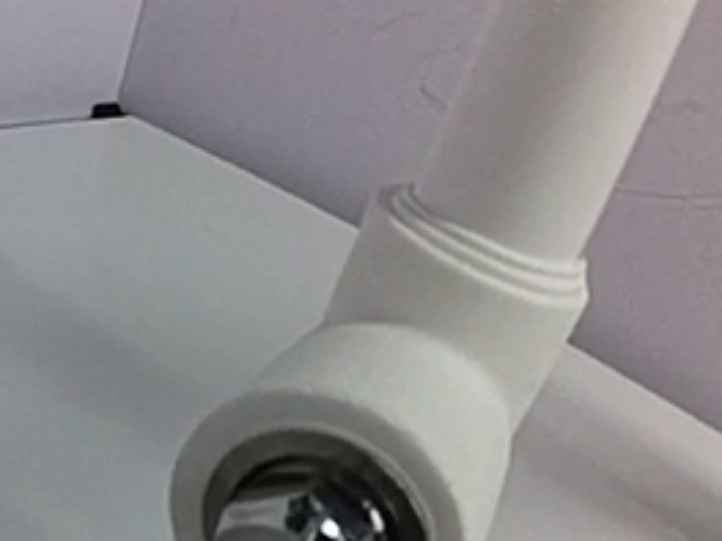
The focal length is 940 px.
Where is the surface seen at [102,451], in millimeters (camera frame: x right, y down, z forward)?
(-102, 72, 356)

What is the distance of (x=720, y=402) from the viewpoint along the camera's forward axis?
2.067 ft

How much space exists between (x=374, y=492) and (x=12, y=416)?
0.966 ft

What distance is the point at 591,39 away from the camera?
11.3 cm

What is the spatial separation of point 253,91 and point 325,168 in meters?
0.093

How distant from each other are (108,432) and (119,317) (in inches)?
4.07

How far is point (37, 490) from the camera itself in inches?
12.61

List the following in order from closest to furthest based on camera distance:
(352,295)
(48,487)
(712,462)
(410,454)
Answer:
1. (410,454)
2. (352,295)
3. (48,487)
4. (712,462)

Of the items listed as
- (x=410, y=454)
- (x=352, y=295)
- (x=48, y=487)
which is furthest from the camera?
(x=48, y=487)

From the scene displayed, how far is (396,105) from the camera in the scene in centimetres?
72.0

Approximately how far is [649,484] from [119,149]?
0.457 metres

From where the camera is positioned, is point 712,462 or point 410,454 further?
point 712,462

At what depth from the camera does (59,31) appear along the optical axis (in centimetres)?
73.6

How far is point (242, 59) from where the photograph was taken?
30.60 inches

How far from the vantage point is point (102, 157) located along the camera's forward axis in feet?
2.224

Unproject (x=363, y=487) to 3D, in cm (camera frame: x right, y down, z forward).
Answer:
(0.1, 2.3, 10.0)

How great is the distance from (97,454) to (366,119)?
439mm

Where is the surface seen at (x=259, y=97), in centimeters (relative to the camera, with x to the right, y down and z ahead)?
(-8.3, -14.6, 77.5)

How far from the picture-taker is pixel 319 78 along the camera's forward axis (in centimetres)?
74.6

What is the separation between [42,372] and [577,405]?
1.055ft

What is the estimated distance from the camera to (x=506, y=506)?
42.3cm
